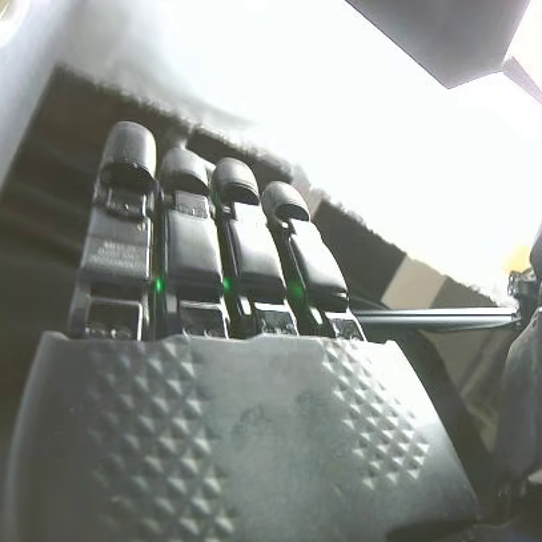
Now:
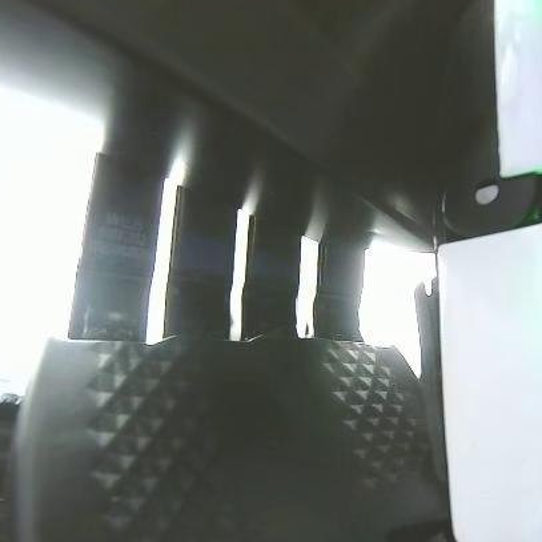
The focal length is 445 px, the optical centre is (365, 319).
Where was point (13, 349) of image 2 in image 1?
[353, 176]
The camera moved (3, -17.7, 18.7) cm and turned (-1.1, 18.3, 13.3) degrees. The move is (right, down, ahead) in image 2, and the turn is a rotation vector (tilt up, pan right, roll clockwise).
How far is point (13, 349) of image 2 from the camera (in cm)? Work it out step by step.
Same point in image 1: (353, 176)
Lens distortion: too large to triangulate
Depth ≈ 31.0 cm
